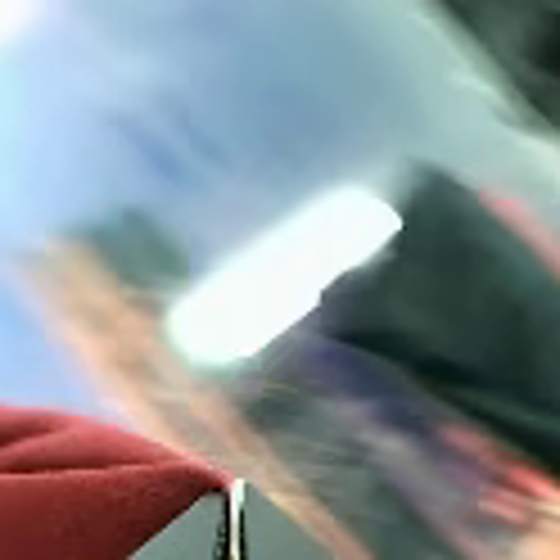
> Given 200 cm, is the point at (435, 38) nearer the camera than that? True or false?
true
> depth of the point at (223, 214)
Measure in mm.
Roughly 807 mm from the viewpoint.
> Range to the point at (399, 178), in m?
Roughly 0.963 m.
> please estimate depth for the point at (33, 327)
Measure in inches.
It's about 25.9 in away.
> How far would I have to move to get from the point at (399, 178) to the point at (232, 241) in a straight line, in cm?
Roughly 22.4 cm in a straight line.
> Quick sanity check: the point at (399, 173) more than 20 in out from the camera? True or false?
true
